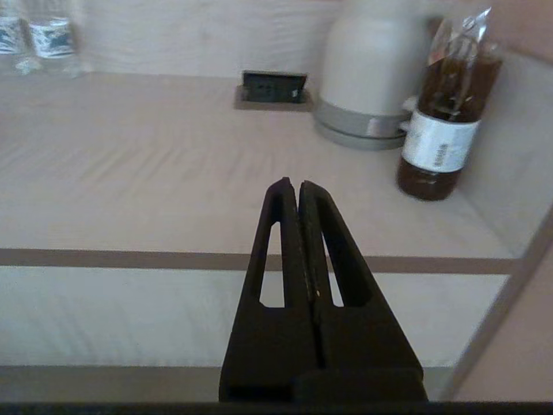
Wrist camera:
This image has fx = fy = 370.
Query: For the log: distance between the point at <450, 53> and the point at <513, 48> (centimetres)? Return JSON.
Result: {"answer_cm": 8.0}
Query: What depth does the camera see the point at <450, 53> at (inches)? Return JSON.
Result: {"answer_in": 12.7}
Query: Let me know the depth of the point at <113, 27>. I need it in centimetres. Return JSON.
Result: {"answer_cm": 67.2}
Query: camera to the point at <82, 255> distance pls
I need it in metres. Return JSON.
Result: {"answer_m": 0.306}
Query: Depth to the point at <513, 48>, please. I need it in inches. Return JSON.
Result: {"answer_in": 13.9}
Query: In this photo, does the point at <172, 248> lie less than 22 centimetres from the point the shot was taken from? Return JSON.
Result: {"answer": false}
